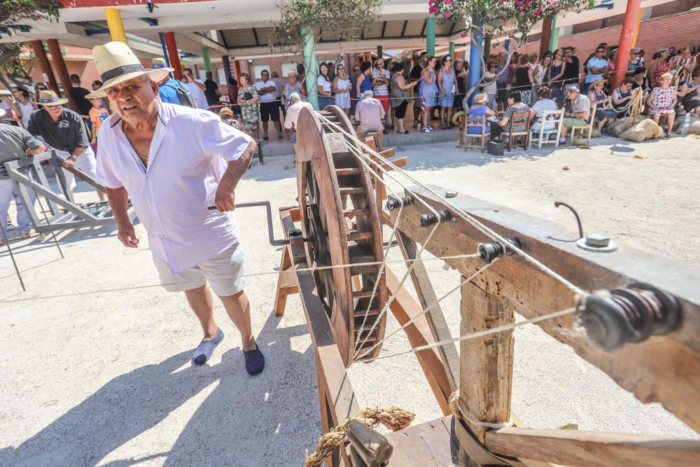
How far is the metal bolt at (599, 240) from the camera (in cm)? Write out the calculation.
Endpoints: (585, 240), (610, 240)
Real size ≈ 4.1 cm
Apparent size = 610 − 585 = 25 px
Focal length ≈ 370 px
Distance = focal length × real size / apparent size = 370 × 4.1 / 25 = 60.7 cm
